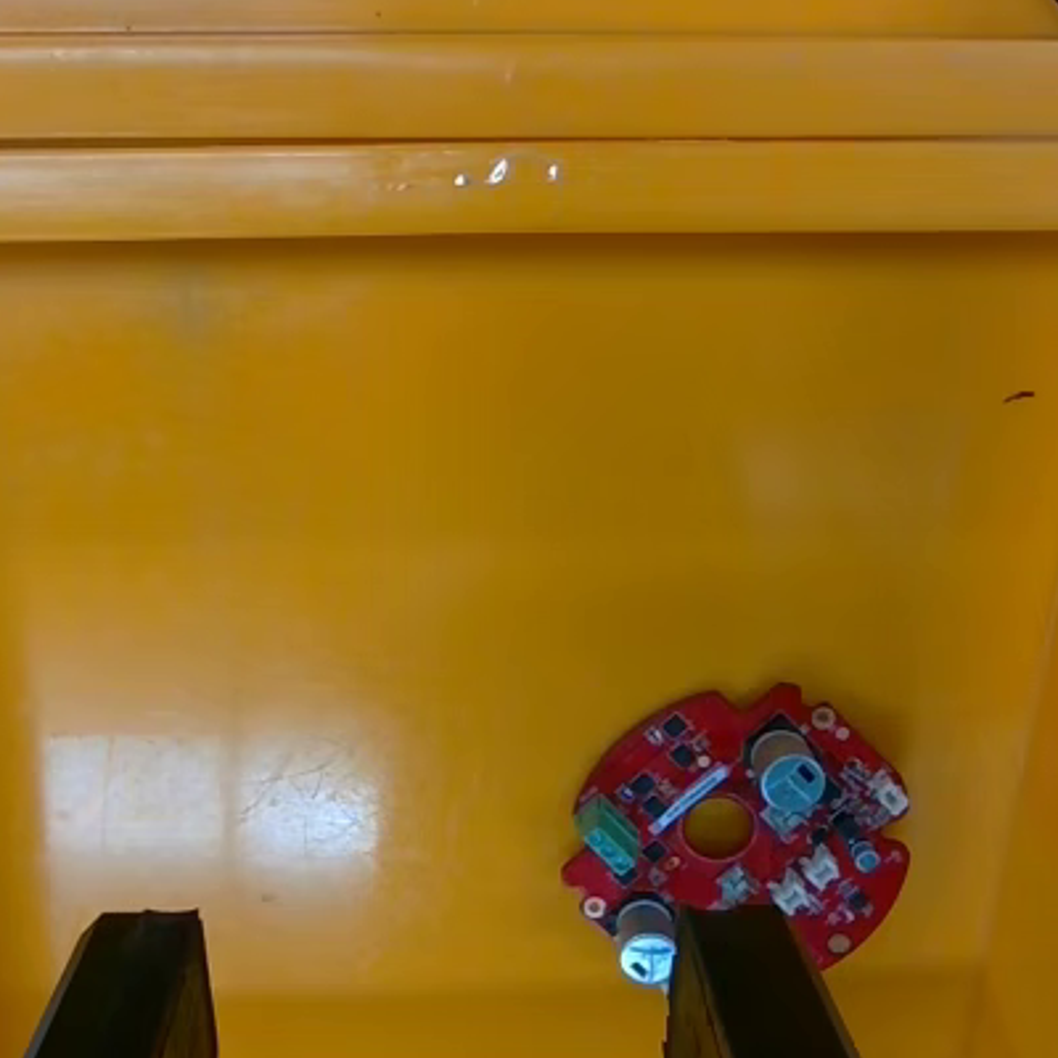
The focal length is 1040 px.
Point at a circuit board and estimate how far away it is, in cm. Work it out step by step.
Pixel: (736, 860)
Edges: (575, 853), (906, 814)
Span in the image = sqrt((906 - 575)**2 + (853 - 814)**2) = 333 px
Actual span ~ 9.0 cm
Depth = focal length * actual span / span in the image = 1040 * 9.0 / 333 = 28.1 cm
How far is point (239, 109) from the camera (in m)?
0.171
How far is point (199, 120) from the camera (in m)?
0.171
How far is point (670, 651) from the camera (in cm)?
27.5
